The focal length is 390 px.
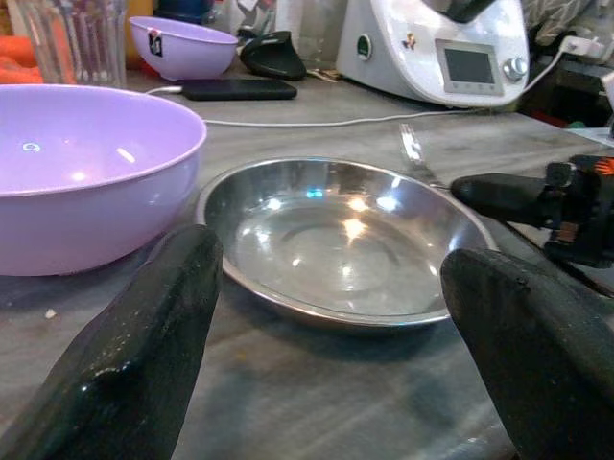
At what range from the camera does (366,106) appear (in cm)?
53.9

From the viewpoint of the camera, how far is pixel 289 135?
15.38 inches

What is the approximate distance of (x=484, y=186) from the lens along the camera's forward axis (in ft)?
0.809

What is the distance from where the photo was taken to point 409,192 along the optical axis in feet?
0.832

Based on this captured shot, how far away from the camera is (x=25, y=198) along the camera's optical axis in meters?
0.124

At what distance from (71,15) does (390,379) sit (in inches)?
13.23

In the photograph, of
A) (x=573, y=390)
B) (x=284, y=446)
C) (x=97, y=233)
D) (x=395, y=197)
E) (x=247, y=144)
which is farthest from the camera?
(x=247, y=144)

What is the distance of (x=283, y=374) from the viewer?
0.485 ft

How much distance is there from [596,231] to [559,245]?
0.020 m

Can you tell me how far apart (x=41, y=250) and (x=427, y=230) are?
196 millimetres

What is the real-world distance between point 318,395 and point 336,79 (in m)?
0.627

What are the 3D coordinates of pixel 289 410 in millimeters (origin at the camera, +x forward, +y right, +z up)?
(135, -8, -64)

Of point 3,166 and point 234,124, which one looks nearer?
point 3,166

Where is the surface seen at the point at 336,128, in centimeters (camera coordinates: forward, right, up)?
(43.1, 2.8, 10.9)

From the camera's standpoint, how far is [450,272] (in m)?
0.103

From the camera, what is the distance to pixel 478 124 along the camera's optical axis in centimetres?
53.8

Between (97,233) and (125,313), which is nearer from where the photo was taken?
(125,313)

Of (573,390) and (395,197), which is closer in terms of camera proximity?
(573,390)

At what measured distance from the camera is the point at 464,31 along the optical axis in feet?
1.943

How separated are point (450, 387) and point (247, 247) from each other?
116mm

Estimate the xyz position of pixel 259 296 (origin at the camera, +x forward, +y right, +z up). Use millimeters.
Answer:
(158, -21, -28)

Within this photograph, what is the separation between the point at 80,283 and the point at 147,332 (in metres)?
0.140

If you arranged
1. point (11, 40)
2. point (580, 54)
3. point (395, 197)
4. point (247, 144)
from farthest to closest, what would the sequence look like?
point (580, 54)
point (11, 40)
point (247, 144)
point (395, 197)
